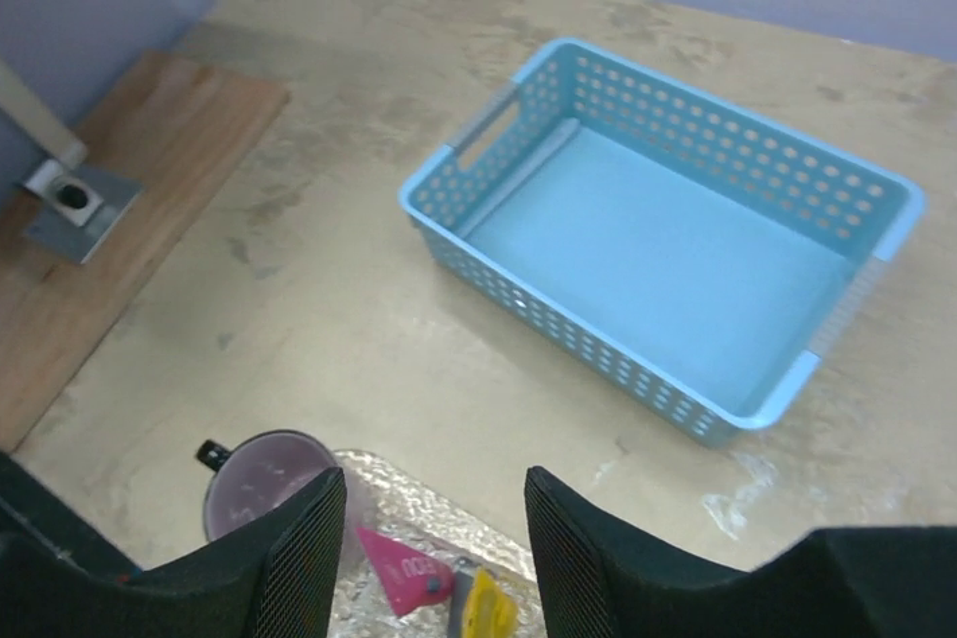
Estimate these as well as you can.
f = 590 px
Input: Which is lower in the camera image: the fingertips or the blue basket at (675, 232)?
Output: the fingertips
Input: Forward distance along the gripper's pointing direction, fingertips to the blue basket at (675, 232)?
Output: roughly 0.323 m
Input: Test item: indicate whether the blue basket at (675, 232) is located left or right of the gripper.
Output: right
